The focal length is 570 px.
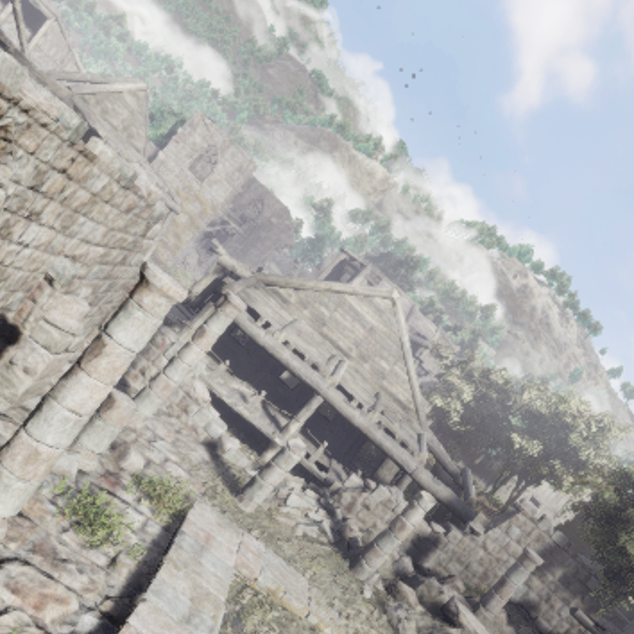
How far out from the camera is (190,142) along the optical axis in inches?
1973

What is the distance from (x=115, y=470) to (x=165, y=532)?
1.82 metres

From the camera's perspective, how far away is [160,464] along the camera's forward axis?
43.8 ft

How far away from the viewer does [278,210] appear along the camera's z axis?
244ft

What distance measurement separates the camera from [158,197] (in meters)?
12.7

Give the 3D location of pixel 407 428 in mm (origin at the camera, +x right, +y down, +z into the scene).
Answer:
(3410, 4240, 20700)

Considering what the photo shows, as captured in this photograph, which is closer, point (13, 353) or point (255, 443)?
point (13, 353)

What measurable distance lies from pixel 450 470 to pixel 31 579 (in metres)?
16.8

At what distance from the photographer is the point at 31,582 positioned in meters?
7.08

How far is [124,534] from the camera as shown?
957 centimetres

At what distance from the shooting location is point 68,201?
9800mm

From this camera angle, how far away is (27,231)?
9311 millimetres

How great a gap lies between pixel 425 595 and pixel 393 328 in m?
9.99

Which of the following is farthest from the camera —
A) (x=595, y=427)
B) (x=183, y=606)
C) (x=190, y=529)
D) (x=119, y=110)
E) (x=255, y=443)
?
(x=119, y=110)

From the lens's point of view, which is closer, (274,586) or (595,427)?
(274,586)

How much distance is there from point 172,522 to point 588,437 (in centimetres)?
2550

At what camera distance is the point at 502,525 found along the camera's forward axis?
16.9m

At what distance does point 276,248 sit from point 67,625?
2715 inches

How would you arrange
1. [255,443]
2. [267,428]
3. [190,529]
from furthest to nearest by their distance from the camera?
[255,443] → [267,428] → [190,529]

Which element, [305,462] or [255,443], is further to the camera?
[255,443]

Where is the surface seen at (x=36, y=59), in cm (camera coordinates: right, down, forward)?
(-2220, -2014, 5224)

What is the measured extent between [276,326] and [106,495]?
9.77 m

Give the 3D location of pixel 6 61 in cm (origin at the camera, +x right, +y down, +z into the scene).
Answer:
(-312, -253, 664)
